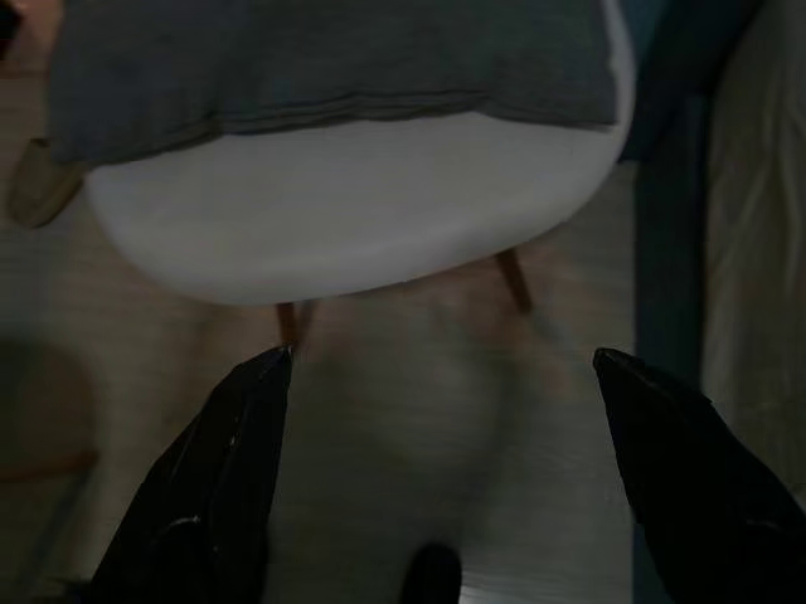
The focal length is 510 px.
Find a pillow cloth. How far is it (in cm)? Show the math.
Location: (153, 76)
Edge pixels: (51, 81), (613, 81)
Size in the image = 613 - 51 = 562 px
True size ≈ 38.4 cm
Depth = focal length · true size / size in the image = 510 · 38.4 / 562 = 34.8 cm
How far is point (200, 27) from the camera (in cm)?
32.5
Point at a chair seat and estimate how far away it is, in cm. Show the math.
Location: (317, 213)
Edge pixels: (135, 264), (633, 99)
Size in the image = √((633 - 135)² + (264 - 99)²) = 525 px
True size ≈ 38.8 cm
Depth = focal length · true size / size in the image = 510 · 38.8 / 525 = 37.7 cm
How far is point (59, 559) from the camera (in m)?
0.762
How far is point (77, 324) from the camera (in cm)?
87.2
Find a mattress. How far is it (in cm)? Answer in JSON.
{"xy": [753, 370], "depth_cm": 40.5}
